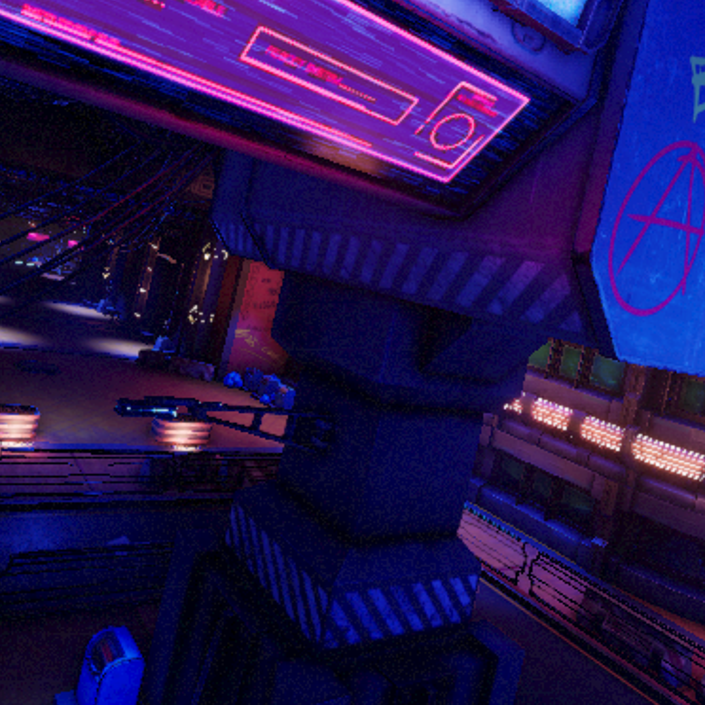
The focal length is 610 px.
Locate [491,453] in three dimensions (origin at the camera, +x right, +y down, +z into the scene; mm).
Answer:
(5209, 3659, 25327)

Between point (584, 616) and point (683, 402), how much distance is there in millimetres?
7451

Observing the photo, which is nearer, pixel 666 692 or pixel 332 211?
pixel 332 211

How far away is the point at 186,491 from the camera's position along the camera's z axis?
61.5ft

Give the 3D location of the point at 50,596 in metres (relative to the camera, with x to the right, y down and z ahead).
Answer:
(-6.22, 4.86, 12.70)

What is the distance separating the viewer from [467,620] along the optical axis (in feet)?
33.8

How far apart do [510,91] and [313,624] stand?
6940 mm

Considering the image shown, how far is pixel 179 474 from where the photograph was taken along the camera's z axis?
60.6 ft

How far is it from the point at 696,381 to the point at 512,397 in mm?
13434

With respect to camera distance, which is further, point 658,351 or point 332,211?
point 332,211

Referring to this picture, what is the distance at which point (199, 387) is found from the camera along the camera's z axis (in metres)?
31.6

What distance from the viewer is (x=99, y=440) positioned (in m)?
20.8

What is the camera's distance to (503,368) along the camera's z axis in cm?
912

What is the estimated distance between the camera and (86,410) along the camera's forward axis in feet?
76.9

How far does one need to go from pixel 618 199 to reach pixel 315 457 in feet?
19.4

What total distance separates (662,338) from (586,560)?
17733mm

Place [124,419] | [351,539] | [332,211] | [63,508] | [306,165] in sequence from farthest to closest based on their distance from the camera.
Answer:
[124,419]
[63,508]
[351,539]
[332,211]
[306,165]

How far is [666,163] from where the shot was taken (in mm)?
5333

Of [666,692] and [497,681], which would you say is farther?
[666,692]

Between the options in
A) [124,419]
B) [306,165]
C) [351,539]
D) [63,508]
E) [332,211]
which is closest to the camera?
[306,165]

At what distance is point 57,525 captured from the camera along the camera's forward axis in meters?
15.3

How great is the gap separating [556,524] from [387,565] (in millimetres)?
15692

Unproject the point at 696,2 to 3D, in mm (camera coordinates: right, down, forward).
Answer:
(2903, -2991, 5096)
